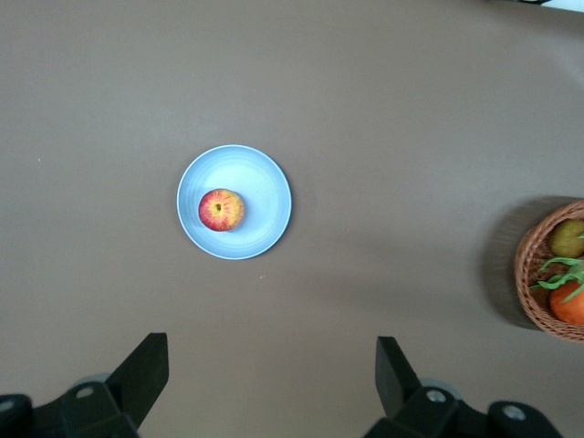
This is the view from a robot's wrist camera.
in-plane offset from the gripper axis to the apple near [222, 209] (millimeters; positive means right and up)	(-108, 48)
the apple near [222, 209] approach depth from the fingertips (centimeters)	41.6
